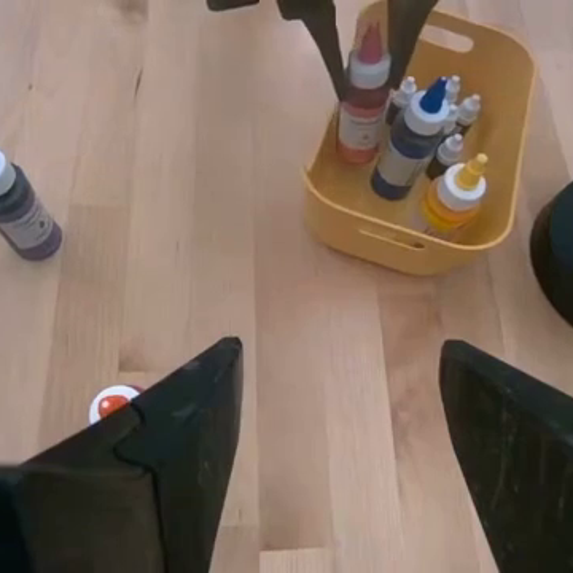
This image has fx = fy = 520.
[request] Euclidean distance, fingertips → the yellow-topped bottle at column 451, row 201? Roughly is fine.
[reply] 24 cm.
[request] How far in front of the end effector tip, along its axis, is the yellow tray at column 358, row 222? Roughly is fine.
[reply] 24 cm.
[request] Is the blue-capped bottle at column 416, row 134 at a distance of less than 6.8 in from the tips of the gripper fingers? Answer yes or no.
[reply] No.
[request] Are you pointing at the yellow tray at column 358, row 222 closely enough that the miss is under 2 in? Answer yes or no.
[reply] Yes.
